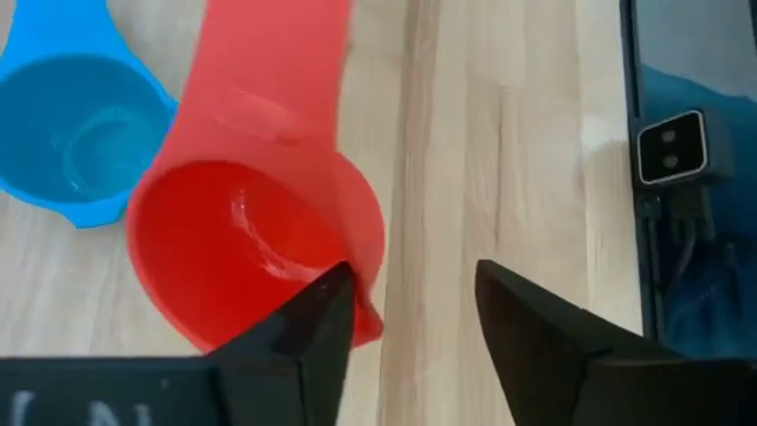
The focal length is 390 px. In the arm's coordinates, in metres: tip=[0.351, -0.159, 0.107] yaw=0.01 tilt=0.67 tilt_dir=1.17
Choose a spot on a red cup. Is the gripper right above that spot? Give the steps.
Red cup: at (253, 212)
Where the gripper would land: (341, 300)
Gap right in the image: about -0.047 m
Gap up in the image: about 0.025 m
Image right, in the arm's axes = (cos(yaw), sin(yaw)) = (cos(0.01), sin(0.01)) = (1.000, 0.010)
Image up, in the arm's axes = (-sin(yaw), cos(yaw)) = (-0.010, 1.000)
Move = gap right * image right + gap up * image up = -0.047 * (1.000, 0.010) + 0.025 * (-0.010, 1.000) = (-0.047, 0.025) m
Goal = tip + move = (0.351, -0.159) + (-0.047, 0.025) = (0.304, -0.134) m
Distance to move = sqrt((-0.047)^2 + 0.025^2) = 0.053 m
Lined up (within 0.02 m)? 0.053 >= 0.02, so no
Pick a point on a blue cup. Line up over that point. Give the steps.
Blue cup: at (88, 108)
Where the gripper would land: (341, 300)
Gap right in the image: about -0.129 m
Gap up in the image: about 0.088 m
Image right, in the arm's axes = (cos(yaw), sin(yaw)) = (cos(0.01), sin(0.01)) = (1.000, 0.010)
Image up, in the arm's axes = (-sin(yaw), cos(yaw)) = (-0.010, 1.000)
Move = gap right * image right + gap up * image up = -0.129 * (1.000, 0.010) + 0.088 * (-0.010, 1.000) = (-0.130, 0.087) m
Goal = tip + move = (0.351, -0.159) + (-0.130, 0.087) = (0.221, -0.072) m
Distance to move = sqrt((-0.130)^2 + 0.087^2) = 0.156 m
Lined up to begin with (within 0.02 m)? 0.156 >= 0.02, so no
